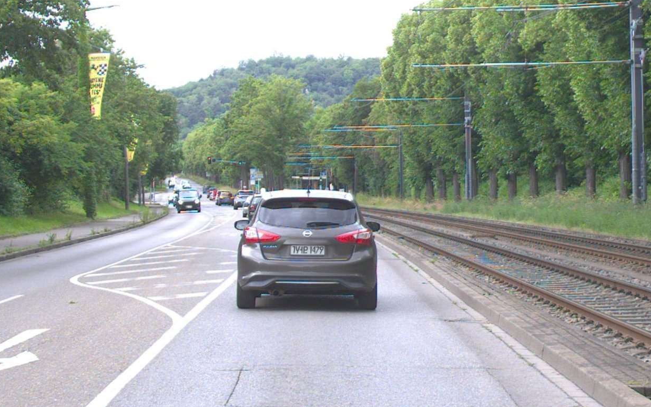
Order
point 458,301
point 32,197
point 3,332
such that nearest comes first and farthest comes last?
1. point 3,332
2. point 458,301
3. point 32,197

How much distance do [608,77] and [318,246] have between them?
52559 millimetres

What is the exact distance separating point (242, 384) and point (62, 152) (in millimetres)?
66249

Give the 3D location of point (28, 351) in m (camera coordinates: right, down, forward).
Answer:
(-2.77, 1.37, 16.87)

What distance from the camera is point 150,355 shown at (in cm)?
1638

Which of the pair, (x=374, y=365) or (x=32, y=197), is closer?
(x=374, y=365)

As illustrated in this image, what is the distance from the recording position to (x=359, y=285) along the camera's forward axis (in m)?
21.6

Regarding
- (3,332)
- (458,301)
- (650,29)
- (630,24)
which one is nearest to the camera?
(3,332)

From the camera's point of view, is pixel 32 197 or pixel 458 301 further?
pixel 32 197

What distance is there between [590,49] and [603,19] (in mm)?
7828

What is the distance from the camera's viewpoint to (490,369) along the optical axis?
50.4 feet

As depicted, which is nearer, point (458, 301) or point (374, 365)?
point (374, 365)

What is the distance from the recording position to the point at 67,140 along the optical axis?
258 ft

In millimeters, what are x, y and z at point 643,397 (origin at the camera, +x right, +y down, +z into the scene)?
(2156, 1309, 12162)

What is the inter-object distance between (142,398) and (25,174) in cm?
6063

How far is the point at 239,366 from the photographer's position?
50.8 feet

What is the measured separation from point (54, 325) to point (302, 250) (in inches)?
127

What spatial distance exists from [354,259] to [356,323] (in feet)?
4.57

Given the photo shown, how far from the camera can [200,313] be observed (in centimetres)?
2179

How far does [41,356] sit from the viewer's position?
53.0 feet

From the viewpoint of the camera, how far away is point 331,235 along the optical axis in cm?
2171

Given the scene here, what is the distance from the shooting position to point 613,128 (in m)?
75.6

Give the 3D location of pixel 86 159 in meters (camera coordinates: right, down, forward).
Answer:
(-10.59, -1.96, 80.05)
